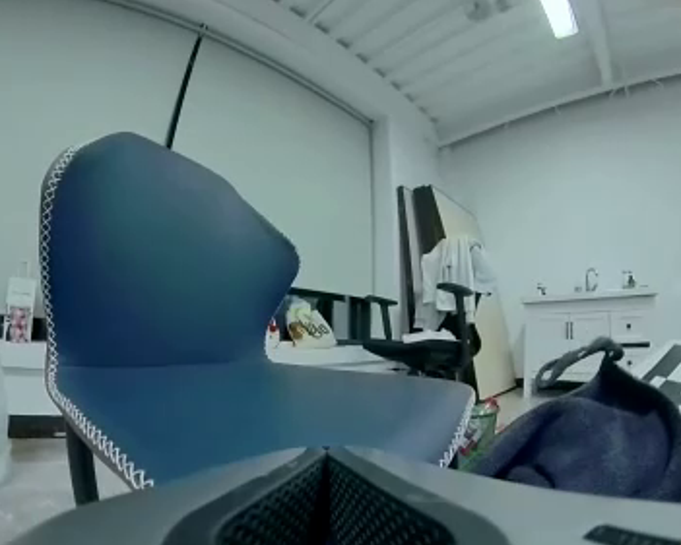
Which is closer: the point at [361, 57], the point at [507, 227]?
the point at [361, 57]
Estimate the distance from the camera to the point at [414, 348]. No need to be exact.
151 cm
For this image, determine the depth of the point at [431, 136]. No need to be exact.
335 cm
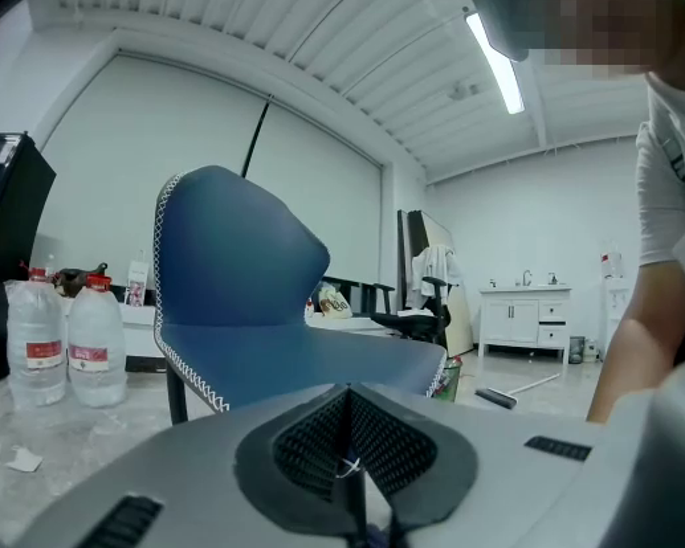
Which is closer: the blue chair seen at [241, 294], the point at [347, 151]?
the blue chair seen at [241, 294]
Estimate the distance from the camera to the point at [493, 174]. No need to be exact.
252 cm
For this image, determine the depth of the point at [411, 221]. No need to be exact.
253 cm
